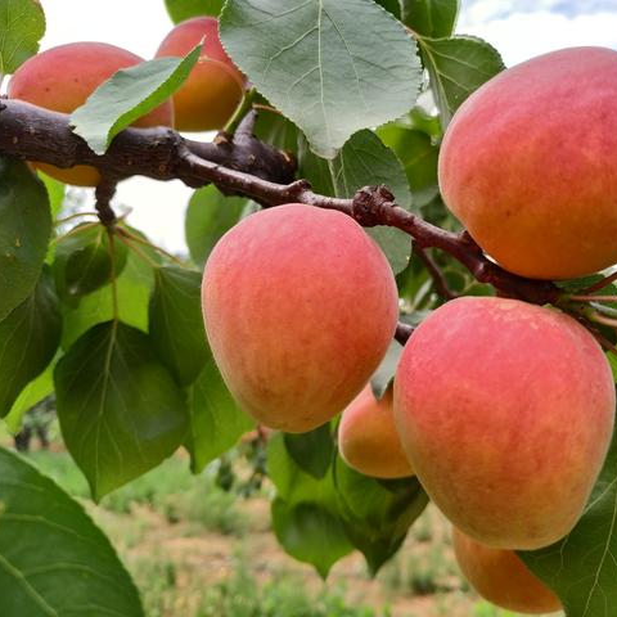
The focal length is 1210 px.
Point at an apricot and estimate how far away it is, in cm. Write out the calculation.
Position in the image: (505, 418)
Opposite edges: (474, 297), (536, 546)
Apparent size = √((536 − 474)² + (546 − 297)²) = 257 px
True size ≈ 5.4 cm
Depth = focal length × true size ÷ apparent size = 1210 × 5.4 ÷ 257 = 25.4 cm
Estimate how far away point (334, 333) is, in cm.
25.6
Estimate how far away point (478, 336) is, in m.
0.26
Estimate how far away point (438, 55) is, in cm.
37.1
